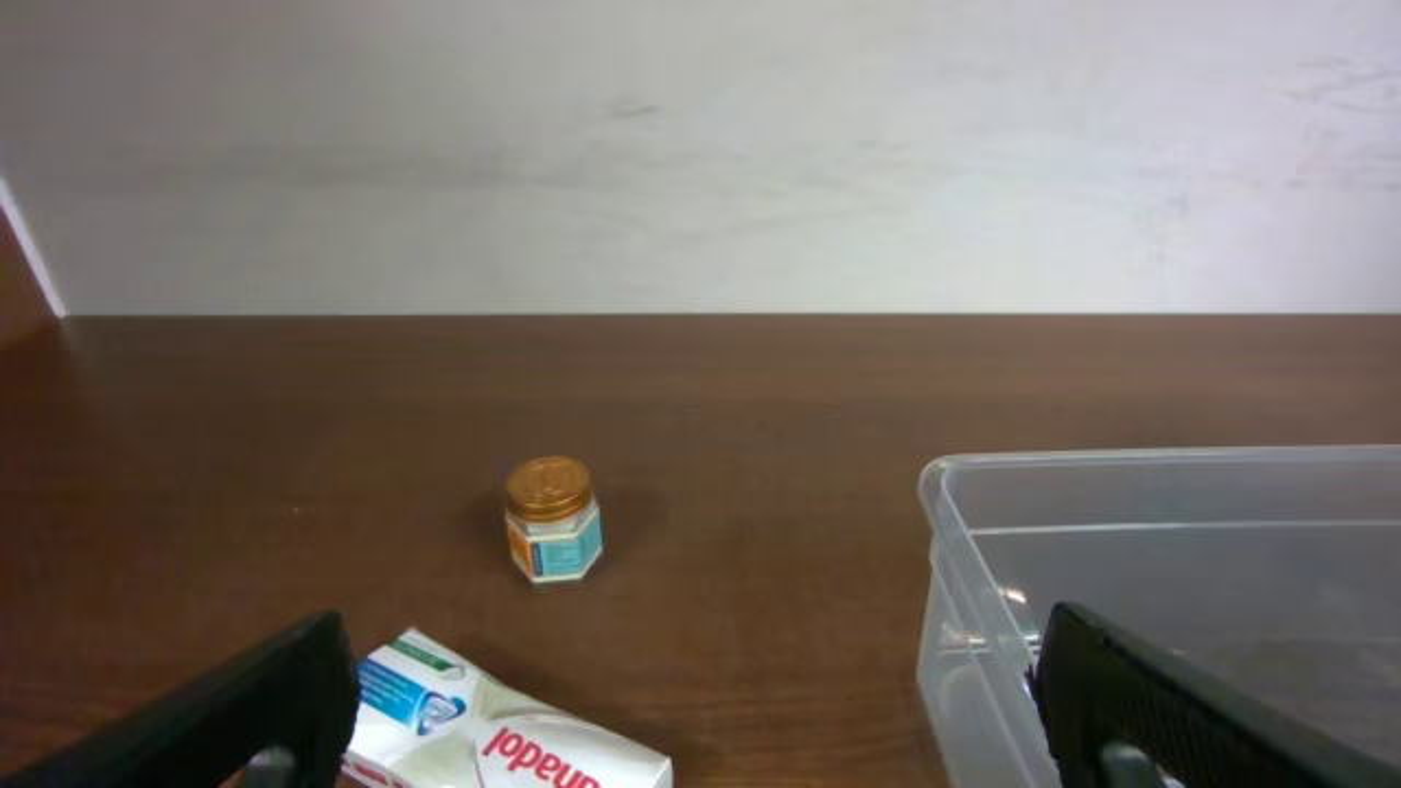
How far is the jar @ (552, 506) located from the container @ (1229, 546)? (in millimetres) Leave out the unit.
287

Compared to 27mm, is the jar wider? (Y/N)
Y.

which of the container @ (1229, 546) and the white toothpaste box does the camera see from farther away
container

